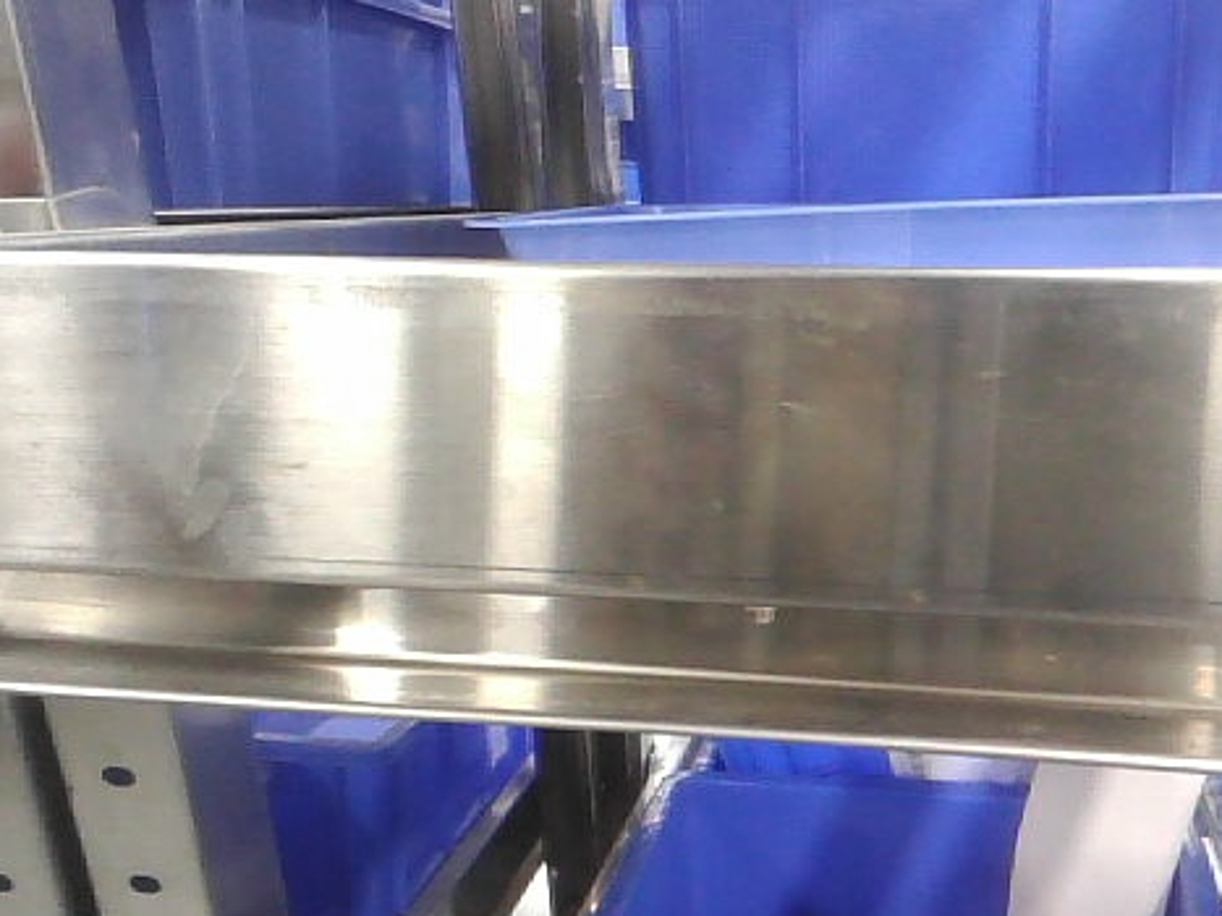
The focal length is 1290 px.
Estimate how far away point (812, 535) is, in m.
0.261
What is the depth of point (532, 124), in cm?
100.8
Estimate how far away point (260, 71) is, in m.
0.802
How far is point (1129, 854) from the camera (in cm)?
80.6
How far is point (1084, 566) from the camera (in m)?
0.254
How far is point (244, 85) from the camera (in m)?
0.785
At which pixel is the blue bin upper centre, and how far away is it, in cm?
(752, 71), 72.8 cm
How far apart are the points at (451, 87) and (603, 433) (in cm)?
88.2
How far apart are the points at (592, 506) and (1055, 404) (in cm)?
9.6
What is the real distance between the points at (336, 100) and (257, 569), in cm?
71.6
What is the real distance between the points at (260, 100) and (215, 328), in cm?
62.9
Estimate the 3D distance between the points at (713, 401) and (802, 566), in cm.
3.8
